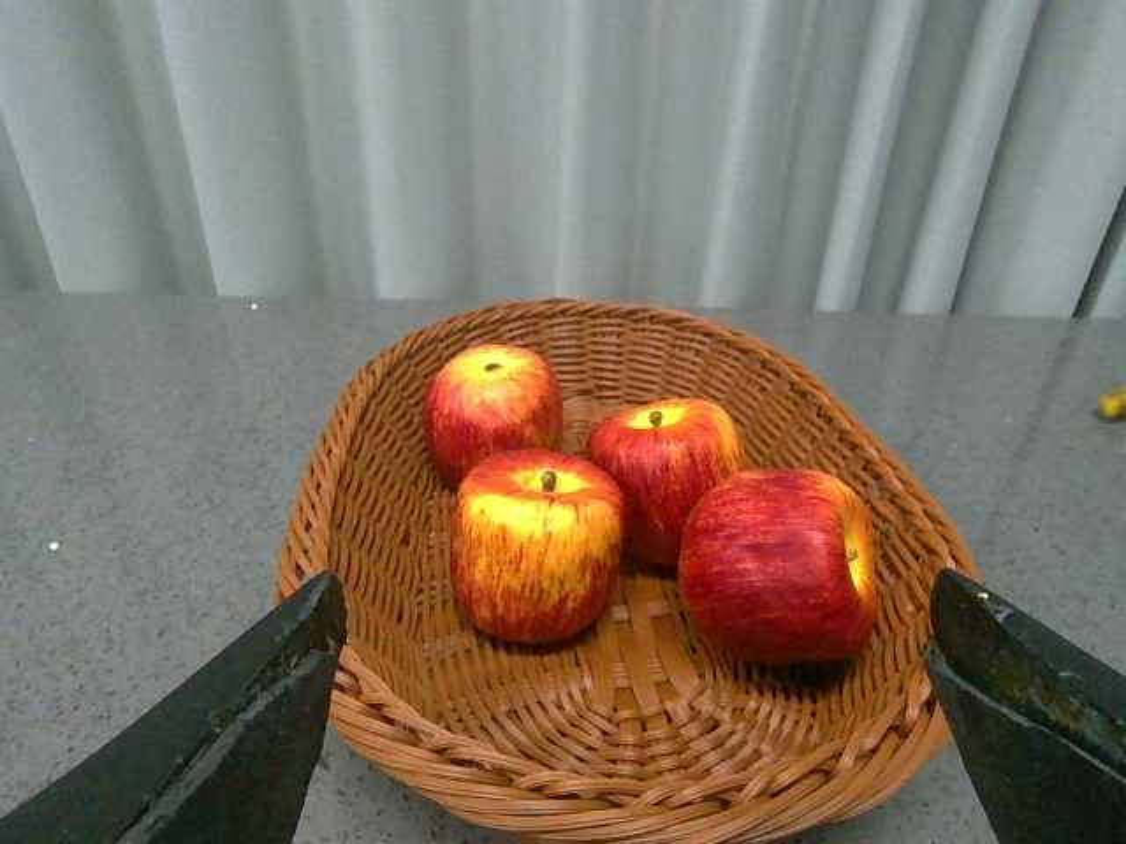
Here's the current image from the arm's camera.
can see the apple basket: Yep
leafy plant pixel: Not in frame
